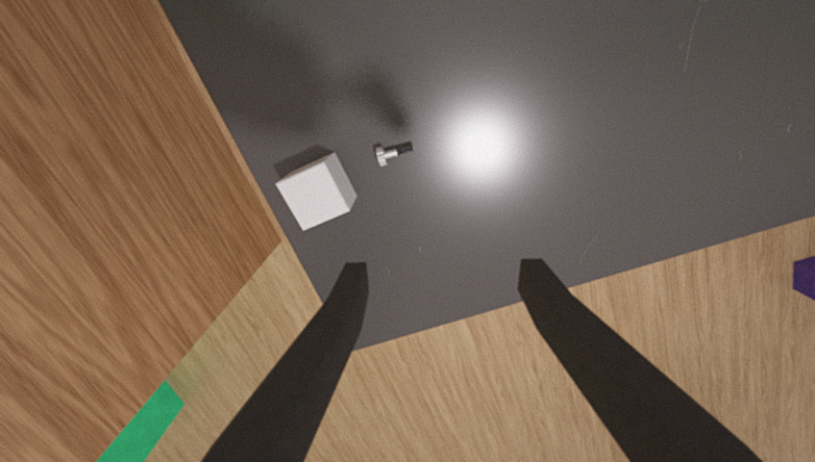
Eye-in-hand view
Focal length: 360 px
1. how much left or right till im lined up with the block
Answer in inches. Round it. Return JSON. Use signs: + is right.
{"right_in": -4}
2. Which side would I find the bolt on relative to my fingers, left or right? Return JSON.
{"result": "left"}
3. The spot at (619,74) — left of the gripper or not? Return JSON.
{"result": false}
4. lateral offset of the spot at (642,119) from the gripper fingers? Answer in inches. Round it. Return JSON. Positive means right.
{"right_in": 8}
